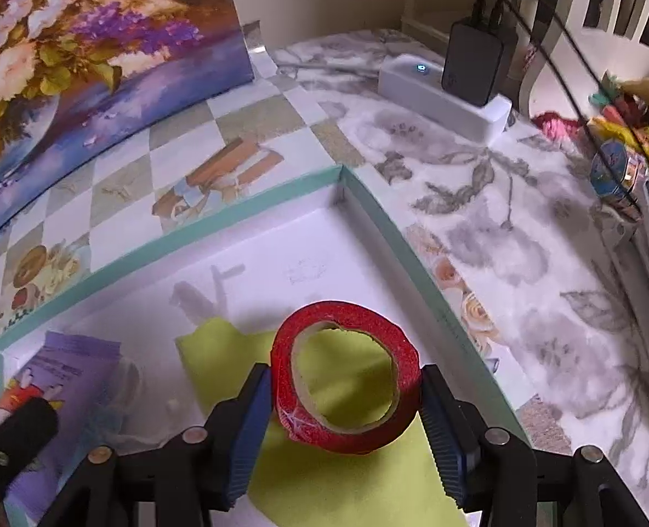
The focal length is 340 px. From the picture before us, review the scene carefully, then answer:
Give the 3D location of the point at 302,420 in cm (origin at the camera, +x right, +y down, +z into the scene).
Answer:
(-0.8, 5.2, 10.2)

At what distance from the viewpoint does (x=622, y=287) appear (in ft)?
0.540

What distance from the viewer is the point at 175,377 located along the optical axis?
0.164 metres

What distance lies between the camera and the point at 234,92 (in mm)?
304

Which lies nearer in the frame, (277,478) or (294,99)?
(277,478)

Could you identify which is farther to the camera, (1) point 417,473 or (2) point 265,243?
(2) point 265,243

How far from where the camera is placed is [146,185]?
0.805 feet

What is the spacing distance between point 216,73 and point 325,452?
1.120 feet

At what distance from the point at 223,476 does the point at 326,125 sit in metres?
0.254

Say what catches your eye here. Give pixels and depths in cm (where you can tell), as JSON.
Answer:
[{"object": "white power strip", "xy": [445, 99], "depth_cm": 23.6}, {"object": "red tape roll", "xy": [344, 384], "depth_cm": 14.8}, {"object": "wipes packet", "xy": [62, 384]}]

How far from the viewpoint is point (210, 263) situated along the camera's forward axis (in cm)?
19.9

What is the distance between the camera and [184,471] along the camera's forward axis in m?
0.061

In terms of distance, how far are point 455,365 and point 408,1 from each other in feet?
1.627

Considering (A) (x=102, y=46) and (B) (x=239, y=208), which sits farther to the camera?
(A) (x=102, y=46)

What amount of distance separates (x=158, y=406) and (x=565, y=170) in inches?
13.41

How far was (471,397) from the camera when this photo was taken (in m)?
0.140

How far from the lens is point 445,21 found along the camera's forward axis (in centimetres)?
40.3

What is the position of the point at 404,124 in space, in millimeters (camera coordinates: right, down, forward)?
(65, -116, 257)
